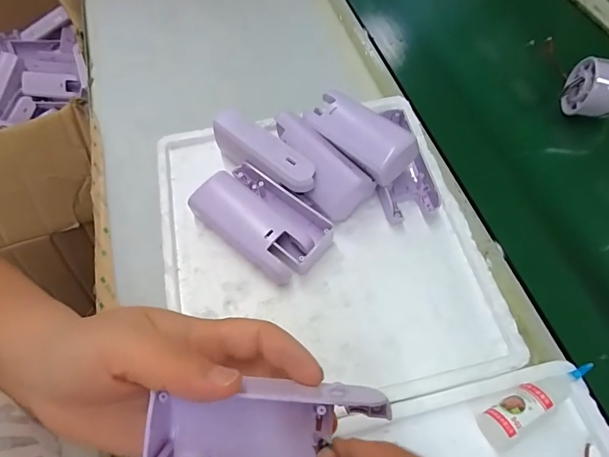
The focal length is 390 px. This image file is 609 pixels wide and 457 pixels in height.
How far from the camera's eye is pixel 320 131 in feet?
1.14

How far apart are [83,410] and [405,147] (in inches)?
10.60

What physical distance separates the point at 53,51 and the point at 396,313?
82.5 cm

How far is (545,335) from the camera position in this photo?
1.040ft

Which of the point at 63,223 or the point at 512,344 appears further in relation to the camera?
the point at 63,223

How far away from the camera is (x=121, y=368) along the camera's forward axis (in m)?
0.17

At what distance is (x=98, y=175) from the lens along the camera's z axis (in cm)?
39.2

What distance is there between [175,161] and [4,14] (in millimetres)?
715

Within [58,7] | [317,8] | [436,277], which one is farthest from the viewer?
[58,7]

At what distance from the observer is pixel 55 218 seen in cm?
48.4

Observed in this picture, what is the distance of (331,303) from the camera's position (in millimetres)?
308

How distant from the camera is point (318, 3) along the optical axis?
0.55m

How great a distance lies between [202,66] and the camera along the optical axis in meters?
0.52

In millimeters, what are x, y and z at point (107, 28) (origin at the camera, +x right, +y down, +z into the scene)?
(-251, -256, 501)

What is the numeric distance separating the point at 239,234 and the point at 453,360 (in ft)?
0.61

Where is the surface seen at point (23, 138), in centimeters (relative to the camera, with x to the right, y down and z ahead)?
(-30.9, -9.9, 43.1)

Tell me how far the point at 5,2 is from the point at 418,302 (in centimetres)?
95.5

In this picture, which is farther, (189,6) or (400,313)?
(189,6)

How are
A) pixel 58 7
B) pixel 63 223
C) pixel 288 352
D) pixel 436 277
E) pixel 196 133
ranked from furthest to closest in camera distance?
pixel 58 7 → pixel 63 223 → pixel 196 133 → pixel 436 277 → pixel 288 352

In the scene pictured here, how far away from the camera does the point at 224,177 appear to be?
1.091ft

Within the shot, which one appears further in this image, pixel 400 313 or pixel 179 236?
pixel 179 236

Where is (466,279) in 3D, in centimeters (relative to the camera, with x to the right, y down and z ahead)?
(13.0, 4.1, 31.4)

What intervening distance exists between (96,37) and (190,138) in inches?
9.28
